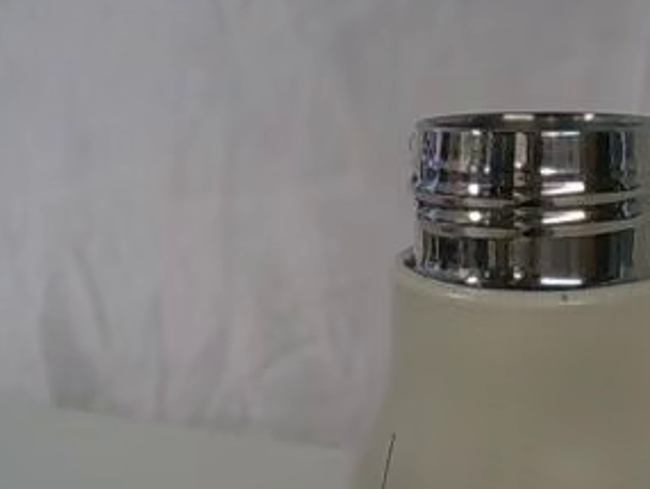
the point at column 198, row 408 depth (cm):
68.8
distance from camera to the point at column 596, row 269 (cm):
12.6
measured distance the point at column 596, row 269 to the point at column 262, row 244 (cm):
51.2
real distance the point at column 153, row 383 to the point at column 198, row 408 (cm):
4.1
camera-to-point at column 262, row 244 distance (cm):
63.1
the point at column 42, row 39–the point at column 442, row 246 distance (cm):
60.4
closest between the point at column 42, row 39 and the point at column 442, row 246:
point at column 442, row 246
